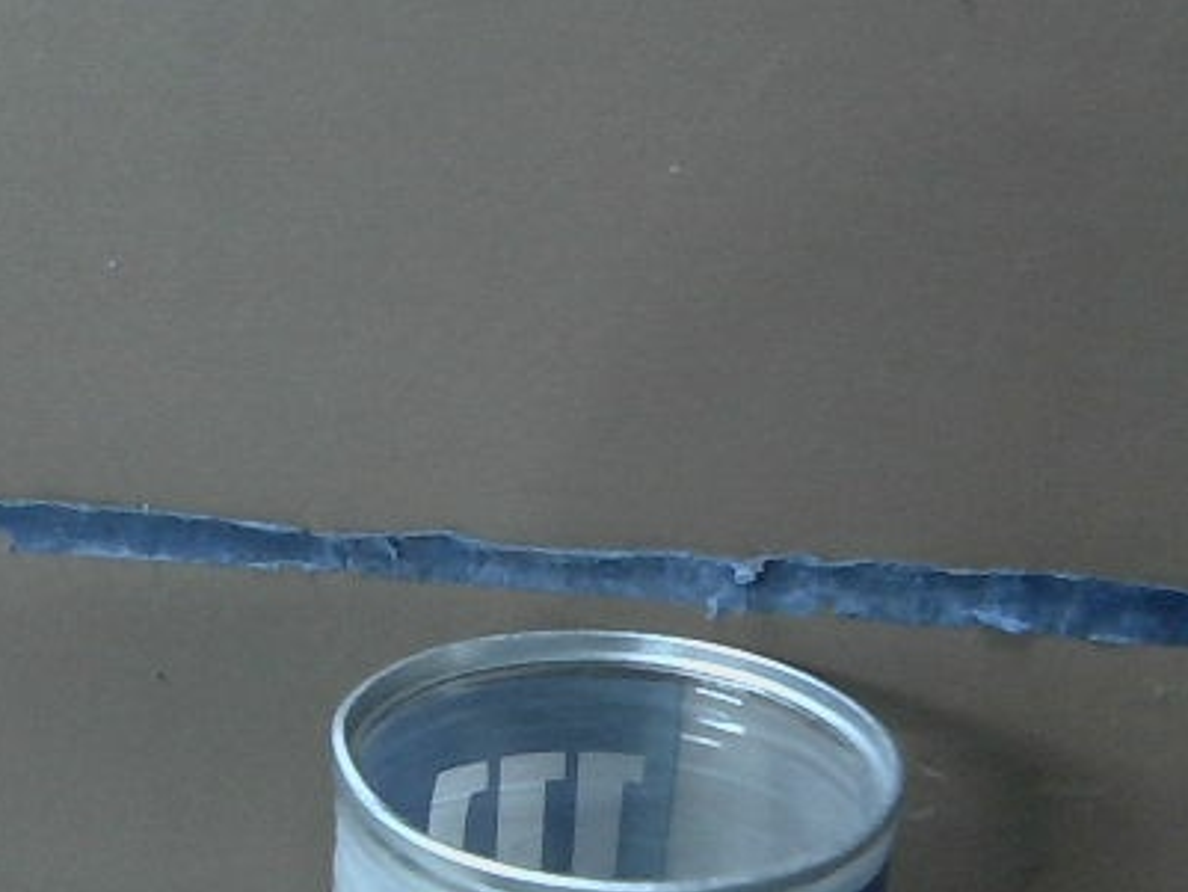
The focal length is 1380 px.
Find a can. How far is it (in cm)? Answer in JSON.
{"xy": [614, 837], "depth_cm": 22.2}
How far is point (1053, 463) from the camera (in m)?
0.206
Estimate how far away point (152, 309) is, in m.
0.227
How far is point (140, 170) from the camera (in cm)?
22.3
